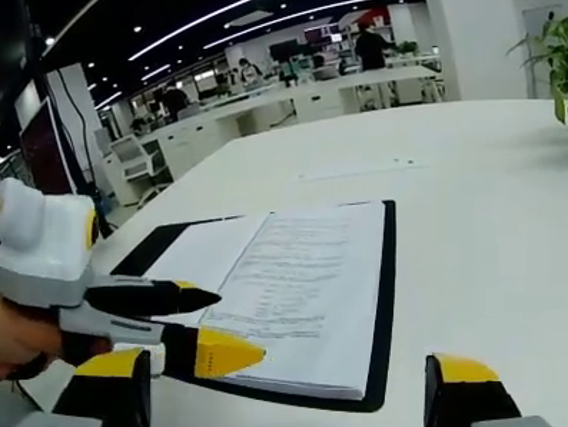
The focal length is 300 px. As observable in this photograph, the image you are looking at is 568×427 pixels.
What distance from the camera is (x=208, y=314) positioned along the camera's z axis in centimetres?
31.4

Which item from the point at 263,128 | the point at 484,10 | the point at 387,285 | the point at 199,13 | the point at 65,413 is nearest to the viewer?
the point at 65,413

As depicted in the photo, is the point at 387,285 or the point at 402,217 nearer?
the point at 387,285

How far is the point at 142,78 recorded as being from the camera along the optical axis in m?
5.454

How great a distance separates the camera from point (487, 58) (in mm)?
1945

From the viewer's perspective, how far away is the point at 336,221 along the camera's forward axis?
1.350 feet

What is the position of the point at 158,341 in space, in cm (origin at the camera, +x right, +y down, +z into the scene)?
(-7.6, 7.6, 15.9)

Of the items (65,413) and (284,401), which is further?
(284,401)

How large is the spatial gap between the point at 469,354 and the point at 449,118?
0.764 m

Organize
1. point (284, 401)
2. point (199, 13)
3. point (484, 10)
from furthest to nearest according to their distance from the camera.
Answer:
point (199, 13), point (484, 10), point (284, 401)

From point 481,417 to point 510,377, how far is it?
12.8cm

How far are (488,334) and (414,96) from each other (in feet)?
16.123

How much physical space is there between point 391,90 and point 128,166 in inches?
156.91

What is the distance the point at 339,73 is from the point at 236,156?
372.4cm

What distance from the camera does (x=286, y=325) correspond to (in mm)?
266

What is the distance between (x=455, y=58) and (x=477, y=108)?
1.806m

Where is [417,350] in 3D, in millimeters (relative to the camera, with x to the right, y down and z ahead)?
(109, 110, 212)

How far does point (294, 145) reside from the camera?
89.2 centimetres

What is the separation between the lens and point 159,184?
3.307 meters

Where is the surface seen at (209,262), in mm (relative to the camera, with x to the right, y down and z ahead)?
(-105, 69, 415)

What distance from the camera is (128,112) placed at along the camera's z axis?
5496 millimetres

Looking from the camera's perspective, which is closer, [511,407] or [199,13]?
[511,407]

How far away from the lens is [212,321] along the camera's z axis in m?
0.301
